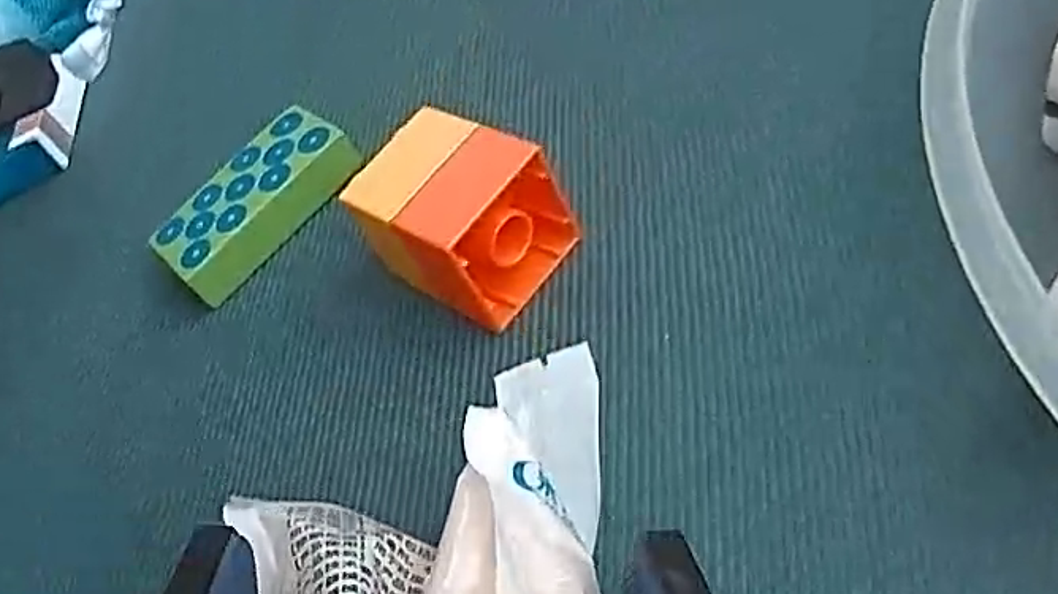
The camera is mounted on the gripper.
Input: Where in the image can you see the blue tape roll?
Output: No blue tape roll in view, so I can't say.
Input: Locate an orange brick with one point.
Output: (x=464, y=214)
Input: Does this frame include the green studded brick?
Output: yes
